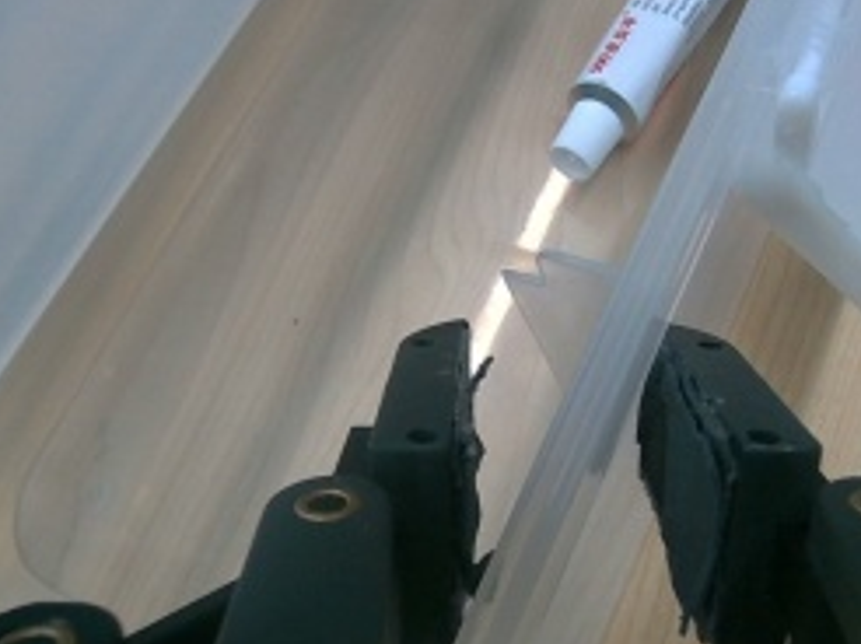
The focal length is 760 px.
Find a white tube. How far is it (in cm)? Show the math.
Location: (614, 106)
Endpoints: (599, 42), (663, 86)
Apparent span = sqrt((663 - 599)**2 + (86 - 42)**2) = 78 px
True span ~ 2.0 cm
Distance = focal length * true span / apparent span = 760 * 2.0 / 78 = 19.5 cm
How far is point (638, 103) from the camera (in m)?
0.20
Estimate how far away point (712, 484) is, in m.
0.08
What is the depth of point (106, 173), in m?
0.26
